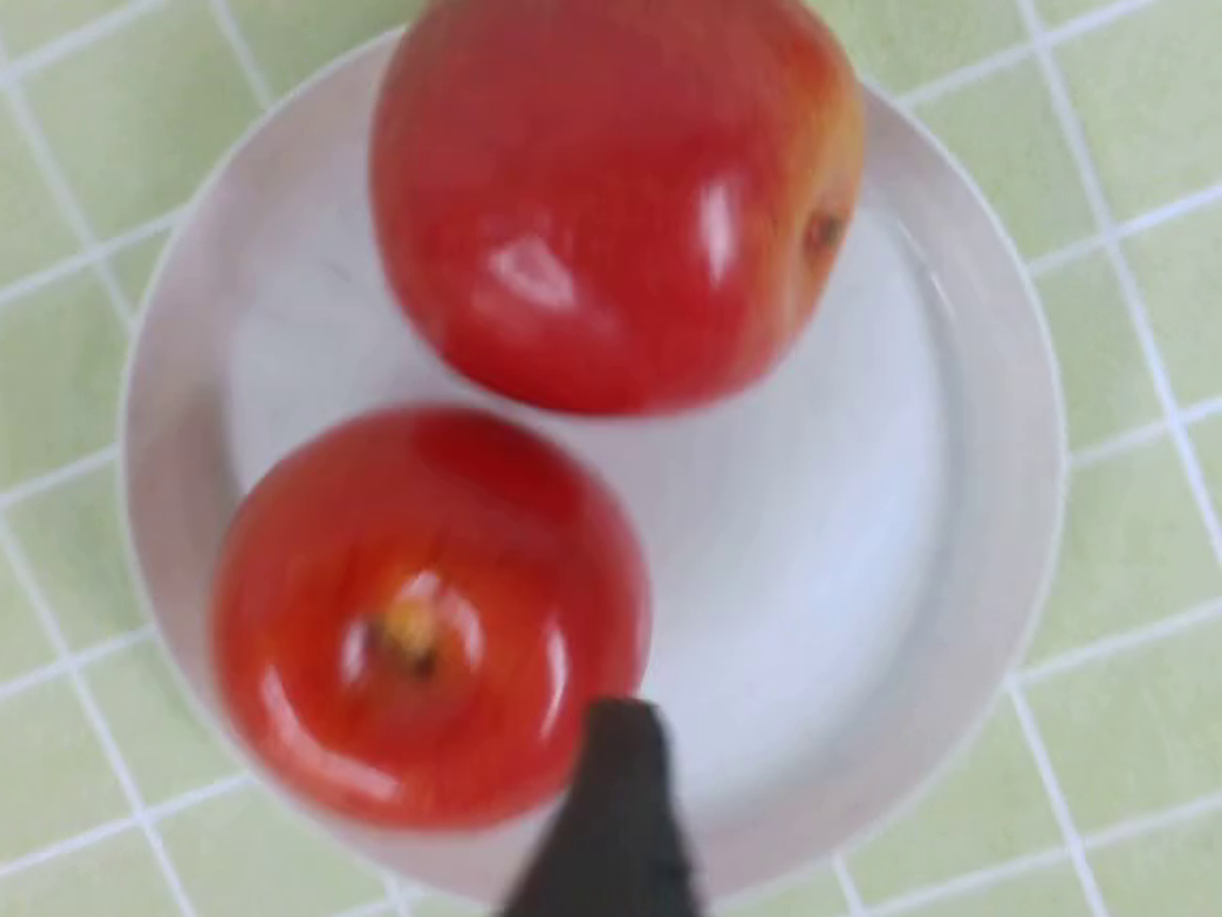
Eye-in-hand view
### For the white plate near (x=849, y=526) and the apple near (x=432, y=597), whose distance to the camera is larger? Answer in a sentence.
Ranking the white plate near (x=849, y=526) and the apple near (x=432, y=597) by depth, the farther comes out as the white plate.

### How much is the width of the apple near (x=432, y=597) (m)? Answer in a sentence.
A gripper closing on the apple near (x=432, y=597) needs an opening of about 0.076 metres.

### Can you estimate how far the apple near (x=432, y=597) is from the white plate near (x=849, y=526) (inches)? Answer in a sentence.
From the white plate near (x=849, y=526) to the apple near (x=432, y=597) it is 4.0 inches.

